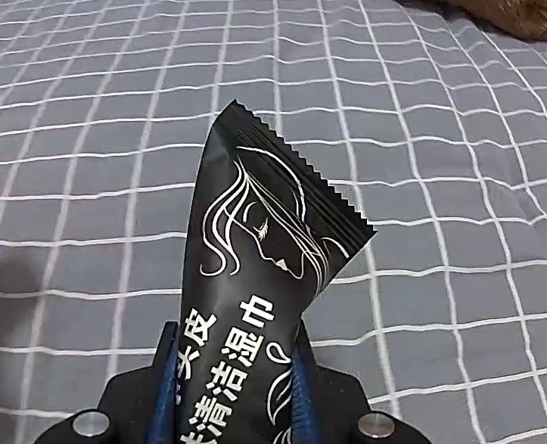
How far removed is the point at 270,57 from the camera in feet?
1.312

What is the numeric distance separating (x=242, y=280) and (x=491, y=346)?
19.8 cm

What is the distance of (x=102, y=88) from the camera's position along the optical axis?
36.9cm

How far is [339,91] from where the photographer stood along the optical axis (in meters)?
0.369

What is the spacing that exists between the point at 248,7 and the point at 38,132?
266mm

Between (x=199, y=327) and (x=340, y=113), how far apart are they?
27.9 centimetres

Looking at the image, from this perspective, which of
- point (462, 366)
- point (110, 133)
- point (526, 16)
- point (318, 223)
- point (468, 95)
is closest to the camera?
point (318, 223)

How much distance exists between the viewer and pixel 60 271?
25.9cm

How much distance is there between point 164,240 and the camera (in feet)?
0.904

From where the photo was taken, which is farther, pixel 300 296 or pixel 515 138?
pixel 515 138

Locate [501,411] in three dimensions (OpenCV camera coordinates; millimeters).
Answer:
(126, 102, 217)

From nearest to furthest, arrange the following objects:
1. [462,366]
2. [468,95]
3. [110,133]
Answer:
[462,366] → [110,133] → [468,95]

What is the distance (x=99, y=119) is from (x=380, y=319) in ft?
0.836

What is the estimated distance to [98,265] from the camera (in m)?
0.263

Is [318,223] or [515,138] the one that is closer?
[318,223]

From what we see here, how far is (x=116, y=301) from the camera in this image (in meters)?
0.249

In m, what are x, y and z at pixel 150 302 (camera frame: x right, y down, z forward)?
(-0.068, 0.045, 0.250)

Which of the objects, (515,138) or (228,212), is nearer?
(228,212)

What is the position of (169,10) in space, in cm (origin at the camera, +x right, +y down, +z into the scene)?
(-11.2, -23.3, 46.7)

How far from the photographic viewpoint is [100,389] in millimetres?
215

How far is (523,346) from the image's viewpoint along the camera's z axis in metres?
0.242

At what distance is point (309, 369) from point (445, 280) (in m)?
0.193

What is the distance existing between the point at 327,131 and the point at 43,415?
264 millimetres
